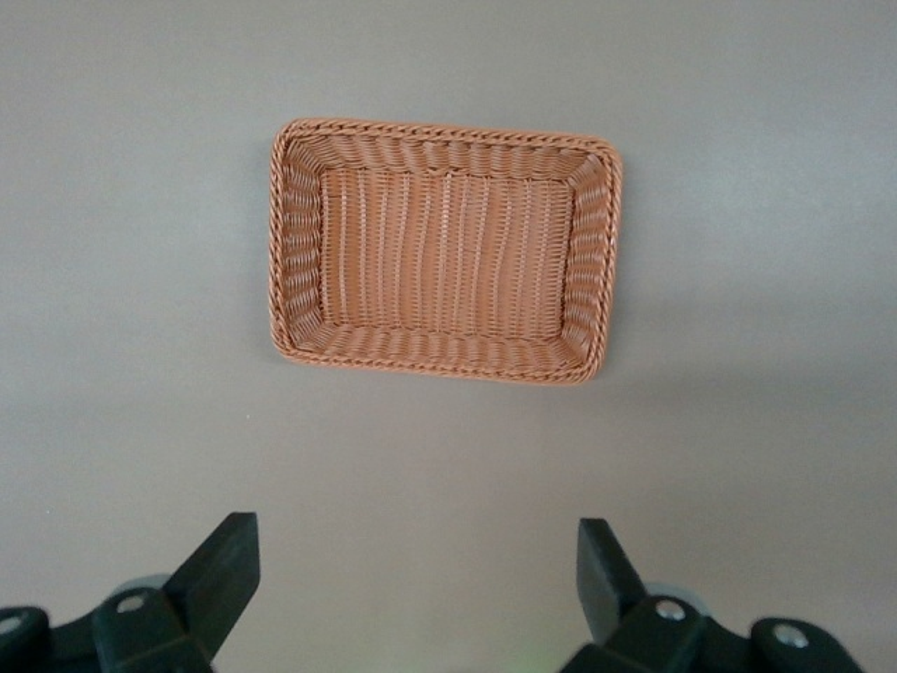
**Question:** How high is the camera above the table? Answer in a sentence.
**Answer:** The camera is 60.6 centimetres above the table.

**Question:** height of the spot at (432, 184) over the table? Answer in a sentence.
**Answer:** Measured up from the table, the spot at (432, 184) is at 0.0 centimetres.

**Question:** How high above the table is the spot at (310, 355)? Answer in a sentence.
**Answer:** Measured up from the table, the spot at (310, 355) is at 5.9 centimetres.

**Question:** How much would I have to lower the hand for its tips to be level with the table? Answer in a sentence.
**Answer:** The fingertips are 45.5 centimetres off the table.

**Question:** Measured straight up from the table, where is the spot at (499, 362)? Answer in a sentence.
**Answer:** Measured up from the table, the spot at (499, 362) is at 4.6 centimetres.

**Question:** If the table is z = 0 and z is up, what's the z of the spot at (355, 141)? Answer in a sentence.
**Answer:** Relative to the table, the height of the spot at (355, 141) is 4.3 centimetres.

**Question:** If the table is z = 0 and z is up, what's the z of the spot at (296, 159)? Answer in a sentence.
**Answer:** Relative to the table, the height of the spot at (296, 159) is 4.0 centimetres.

